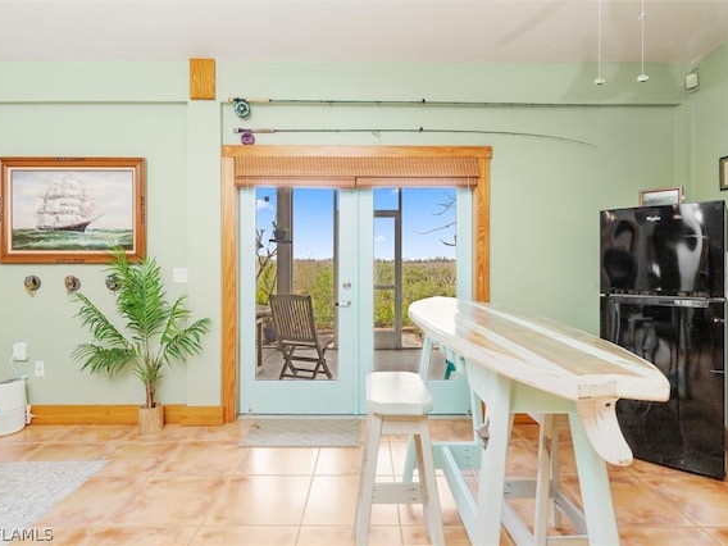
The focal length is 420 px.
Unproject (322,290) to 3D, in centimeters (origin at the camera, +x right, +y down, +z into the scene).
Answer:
(-33, 14, 335)

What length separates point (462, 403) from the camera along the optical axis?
3275mm

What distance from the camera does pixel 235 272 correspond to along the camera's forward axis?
325 centimetres

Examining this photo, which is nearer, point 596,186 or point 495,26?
point 495,26

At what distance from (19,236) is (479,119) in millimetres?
3641

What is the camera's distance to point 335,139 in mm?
3218

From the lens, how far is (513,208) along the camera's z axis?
321 centimetres

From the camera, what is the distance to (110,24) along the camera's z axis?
2717 millimetres

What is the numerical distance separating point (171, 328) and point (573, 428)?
9.35 feet

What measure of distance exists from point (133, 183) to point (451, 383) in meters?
2.91

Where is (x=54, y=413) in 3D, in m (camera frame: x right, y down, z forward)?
(-2.36, 1.07, 3.21)

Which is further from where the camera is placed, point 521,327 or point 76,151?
point 76,151

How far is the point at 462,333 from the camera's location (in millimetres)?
1356

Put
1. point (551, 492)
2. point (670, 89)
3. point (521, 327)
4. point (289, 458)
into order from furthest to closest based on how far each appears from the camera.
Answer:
1. point (670, 89)
2. point (289, 458)
3. point (551, 492)
4. point (521, 327)

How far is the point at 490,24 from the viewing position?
8.77 ft

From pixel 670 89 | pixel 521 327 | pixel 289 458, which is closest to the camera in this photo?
pixel 521 327

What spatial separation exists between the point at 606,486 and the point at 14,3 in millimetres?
3724

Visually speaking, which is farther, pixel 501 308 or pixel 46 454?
pixel 46 454

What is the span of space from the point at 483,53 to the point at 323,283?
211cm

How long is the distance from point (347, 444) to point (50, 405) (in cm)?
232

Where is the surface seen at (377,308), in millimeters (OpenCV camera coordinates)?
(110, 285, 3352)

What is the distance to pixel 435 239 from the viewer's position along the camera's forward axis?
10.9 feet

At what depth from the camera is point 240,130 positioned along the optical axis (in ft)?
10.5
